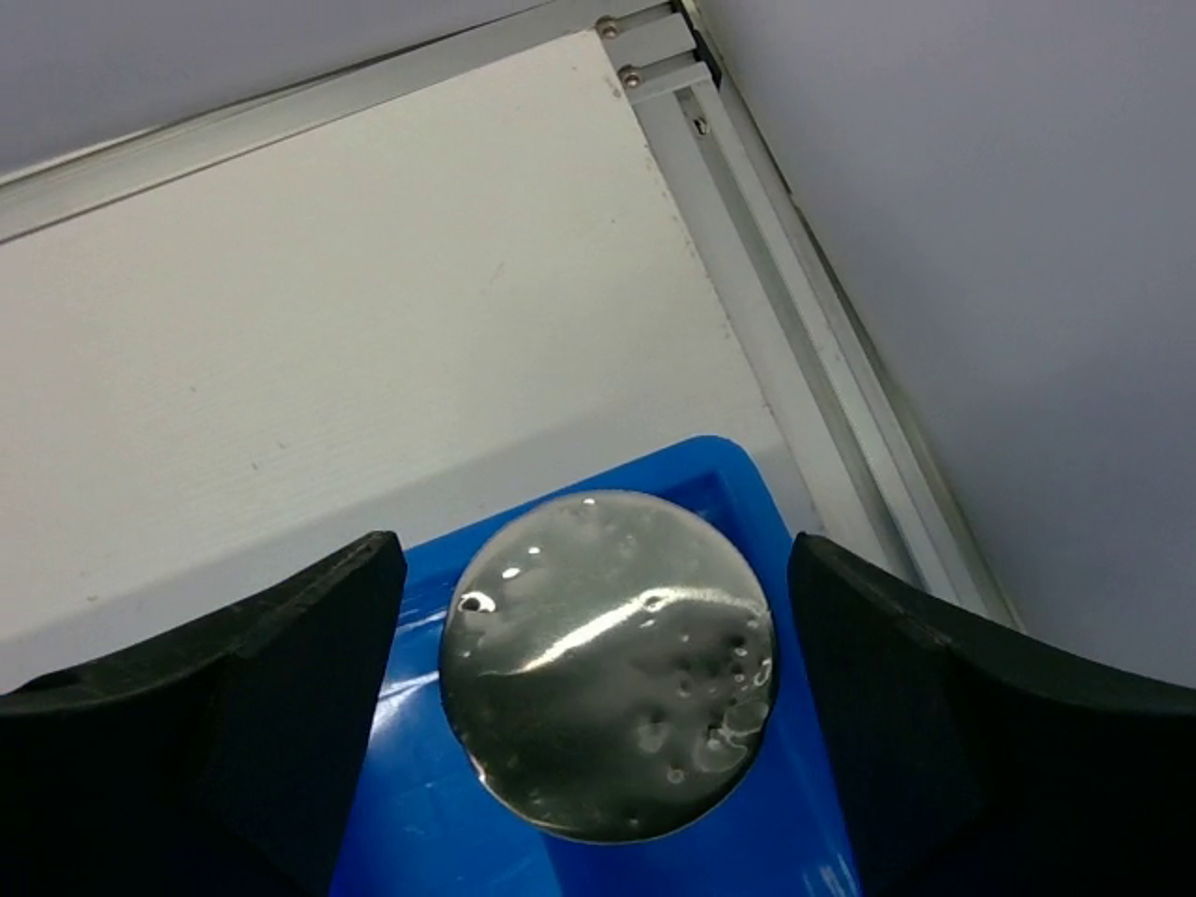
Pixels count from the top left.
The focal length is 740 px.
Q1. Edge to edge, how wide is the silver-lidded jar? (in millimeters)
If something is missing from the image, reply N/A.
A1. 55 millimeters

